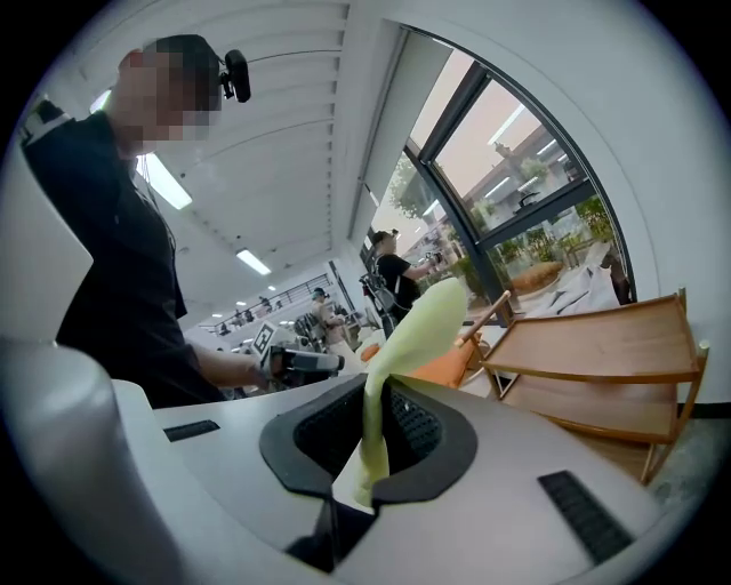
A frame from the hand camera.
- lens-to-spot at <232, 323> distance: 3.51 m
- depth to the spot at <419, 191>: 1.42 m
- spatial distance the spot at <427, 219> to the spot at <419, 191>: 0.28 m
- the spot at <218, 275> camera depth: 2.51 m
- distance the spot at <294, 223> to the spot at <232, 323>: 2.99 m
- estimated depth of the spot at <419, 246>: 1.85 m
